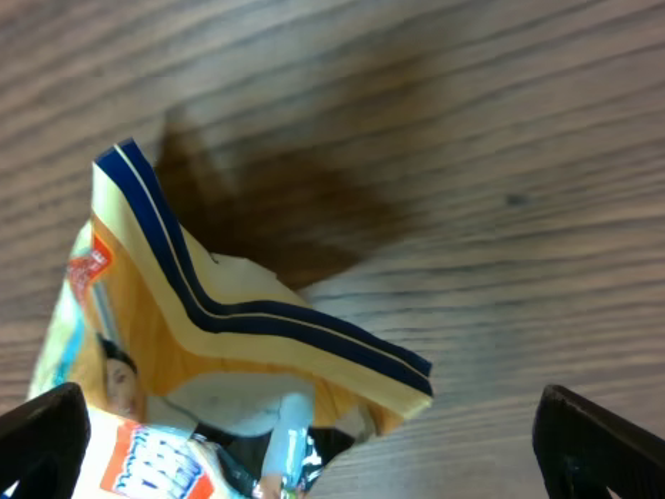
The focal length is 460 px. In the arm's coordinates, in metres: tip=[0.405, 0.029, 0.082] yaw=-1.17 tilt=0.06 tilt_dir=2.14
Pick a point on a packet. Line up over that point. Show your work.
Packet: pixel (241, 385)
Where the gripper would land: (323, 233)
Gap right in the image ≈ -0.019 m
Gap up in the image ≈ -0.016 m
Image right, in the arm's axes = (cos(yaw), sin(yaw)) = (cos(-1.17), sin(-1.17)) = (0.390, -0.921)
Image up, in the arm's axes = (-sin(yaw), cos(yaw)) = (0.921, 0.390)
Move = gap right × image right + gap up × image up = -0.019 × (0.390, -0.921) + (-0.016) × (0.921, 0.390) = (-0.022, 0.011) m
Goal = tip + move = (0.405, 0.029) + (-0.022, 0.011) = (0.383, 0.040) m
Distance to move = √((-0.022)² + 0.011²) = 0.025 m
Lined up before moving (within 0.02 m)? 0.025 ≥ 0.02, so no
